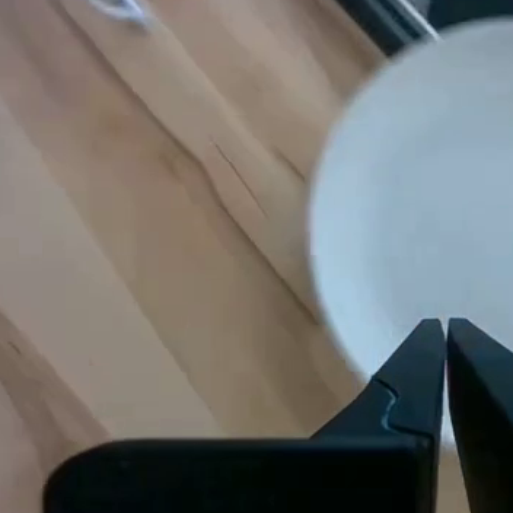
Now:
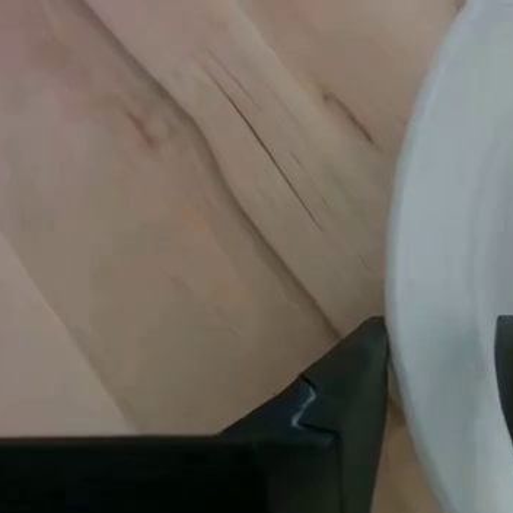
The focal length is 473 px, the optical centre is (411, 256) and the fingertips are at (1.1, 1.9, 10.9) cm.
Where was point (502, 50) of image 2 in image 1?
[370, 125]
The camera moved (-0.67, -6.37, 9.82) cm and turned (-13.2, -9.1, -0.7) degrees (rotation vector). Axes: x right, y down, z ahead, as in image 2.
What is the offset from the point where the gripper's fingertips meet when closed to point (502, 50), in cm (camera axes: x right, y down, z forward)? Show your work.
Same point in image 1: (370, 125)
Lens distortion: small
Corrected for the turn = (370, 125) rotated by (13.2, 9.1, 0.7) degrees = (448, -3)
Parallax in x = 448 - 502 = -54 px
Pixels from centre = 448 - 411 = 37 px
Depth = (focal length * move right - pixels from centre * move ahead) / parallax = (473 * (-0.67) - 37 * 9.82) / (-54) = (-316.91 - 363.34) / (-54) = -680.25 / (-54) = 12.6 cm
Right of the camera = (x - centre x) * depth / focal length = (502 - 411) * 12.6 / 473 = 2.4 cm
Down from the camera = (y - centre y) * depth / focal length = (50 - 256) * 12.6 / 473 = -5.5 cm
Offset = (right, down, depth) - fingertips = (2.4, -5.5, 12.6) - (1.1, 1.9, 10.9) = (1.3, -7.4, 1.7) cm
Between the fingers? no
